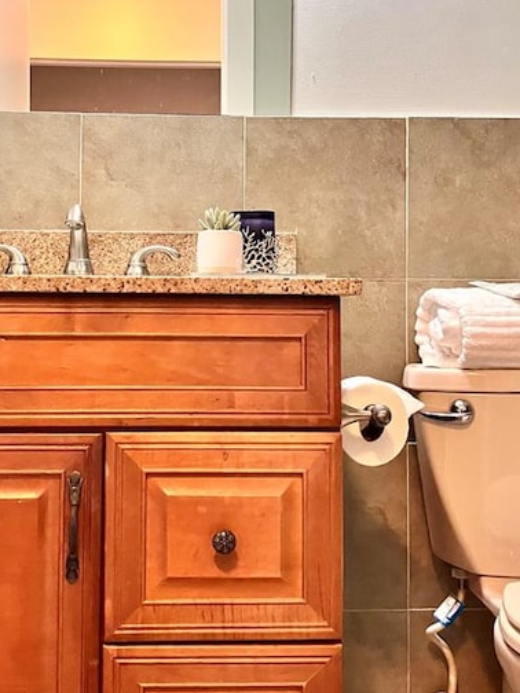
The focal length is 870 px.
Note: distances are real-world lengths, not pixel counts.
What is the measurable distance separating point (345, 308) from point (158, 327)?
2.06ft

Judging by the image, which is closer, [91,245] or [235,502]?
[235,502]

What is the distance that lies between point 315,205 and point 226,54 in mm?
351

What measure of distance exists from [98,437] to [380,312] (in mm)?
737

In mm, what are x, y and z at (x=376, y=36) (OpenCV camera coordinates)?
(233, -621, 1716)

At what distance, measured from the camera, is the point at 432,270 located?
5.57ft

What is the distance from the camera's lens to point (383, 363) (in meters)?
1.69

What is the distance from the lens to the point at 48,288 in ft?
3.58

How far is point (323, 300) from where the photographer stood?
1.15 m

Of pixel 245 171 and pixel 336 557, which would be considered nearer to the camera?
pixel 336 557

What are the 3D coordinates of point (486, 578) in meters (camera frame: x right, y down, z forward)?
(0.38, 0.39, 1.54)

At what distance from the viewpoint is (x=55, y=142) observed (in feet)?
5.35

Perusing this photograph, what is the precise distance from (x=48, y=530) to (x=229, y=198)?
2.58 feet

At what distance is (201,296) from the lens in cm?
113

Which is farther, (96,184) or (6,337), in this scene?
(96,184)

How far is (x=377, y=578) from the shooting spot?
5.58ft

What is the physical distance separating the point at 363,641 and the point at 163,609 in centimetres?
69

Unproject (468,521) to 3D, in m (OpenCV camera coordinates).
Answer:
(0.35, 0.29, 1.53)

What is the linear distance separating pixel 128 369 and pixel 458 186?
0.88 m

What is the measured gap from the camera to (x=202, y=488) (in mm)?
1133

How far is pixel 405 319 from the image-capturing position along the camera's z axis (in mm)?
1687
